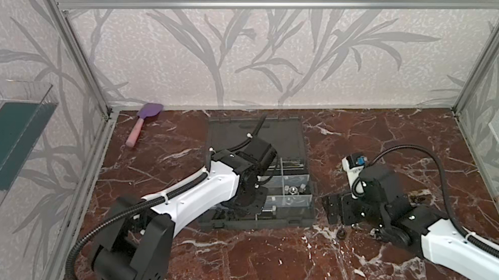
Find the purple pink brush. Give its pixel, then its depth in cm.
(150, 108), 125.5 cm
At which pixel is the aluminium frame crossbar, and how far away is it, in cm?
(477, 1), 96.5 cm
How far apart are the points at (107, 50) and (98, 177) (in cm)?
37.7
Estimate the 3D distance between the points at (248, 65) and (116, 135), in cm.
47.2
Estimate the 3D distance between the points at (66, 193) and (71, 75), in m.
0.343
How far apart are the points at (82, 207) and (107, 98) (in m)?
0.387
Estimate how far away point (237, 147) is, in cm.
76.5
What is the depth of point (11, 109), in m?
0.798
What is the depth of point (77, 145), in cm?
112.0
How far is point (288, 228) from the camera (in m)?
0.960
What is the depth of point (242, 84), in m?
1.213
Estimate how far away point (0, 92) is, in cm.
79.3
